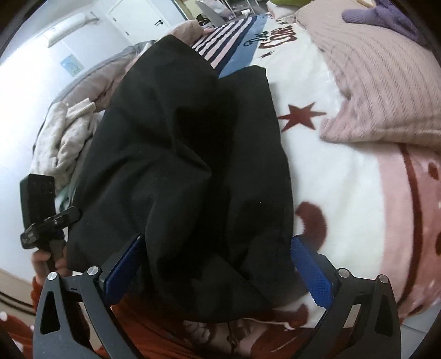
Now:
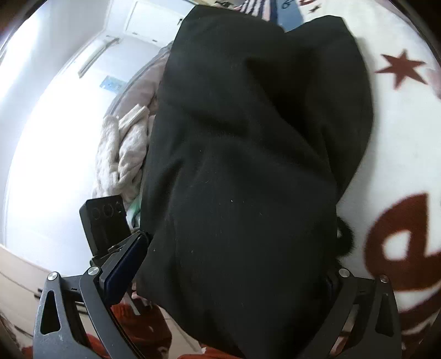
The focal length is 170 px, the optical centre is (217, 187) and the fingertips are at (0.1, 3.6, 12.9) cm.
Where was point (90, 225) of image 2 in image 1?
[28, 197]
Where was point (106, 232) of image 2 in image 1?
[38, 207]
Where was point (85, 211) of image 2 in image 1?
[25, 184]
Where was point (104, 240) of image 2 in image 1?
[36, 214]
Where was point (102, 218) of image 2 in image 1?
[37, 194]
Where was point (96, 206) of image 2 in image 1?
[35, 181]
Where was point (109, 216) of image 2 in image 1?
[42, 193]
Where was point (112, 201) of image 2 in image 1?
[47, 181]
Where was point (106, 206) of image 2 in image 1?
[42, 184]
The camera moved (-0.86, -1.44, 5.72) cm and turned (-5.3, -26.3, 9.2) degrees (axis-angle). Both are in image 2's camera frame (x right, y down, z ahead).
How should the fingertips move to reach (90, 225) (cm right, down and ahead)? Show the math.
Same point in image 1: (28, 197)
Lens distortion: too large to triangulate
Estimated depth ≈ 20.6 cm
Right of the camera ≈ -19.8 cm
Down from the camera ≈ 5.9 cm
Offset = (right, down, depth) - fingertips = (-19.8, 5.9, 20.6) - (0.1, 3.6, 12.9) = (-19.9, 2.3, 7.7) cm
Would closing now pinch that exact spot? no
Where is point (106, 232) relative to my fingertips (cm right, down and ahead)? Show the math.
Same point in image 1: (38, 207)
Lens distortion: too large to triangulate
Estimated depth ≈ 23.0 cm
Right of the camera ≈ -18.2 cm
Down from the camera ≈ 7.4 cm
Offset = (right, down, depth) - fingertips = (-18.2, 7.4, 23.0) - (0.1, 3.6, 12.9) = (-18.3, 3.8, 10.1) cm
Would closing now pinch that exact spot? no
